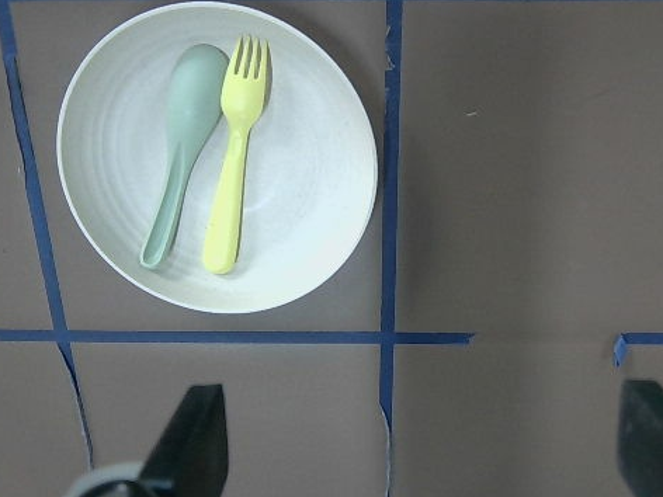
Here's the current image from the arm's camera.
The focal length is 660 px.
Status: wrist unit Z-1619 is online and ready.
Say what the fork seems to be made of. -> The fork seems to be made of plastic.
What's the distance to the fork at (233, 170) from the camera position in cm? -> I'd estimate 42.3 cm.
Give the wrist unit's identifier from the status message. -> Z-1619
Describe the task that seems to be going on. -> The gripper seems to be handling tableware, either placing utensils on a dish or picking them up.
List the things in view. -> Plate, fork, spoon, blue tape, gripper fingers
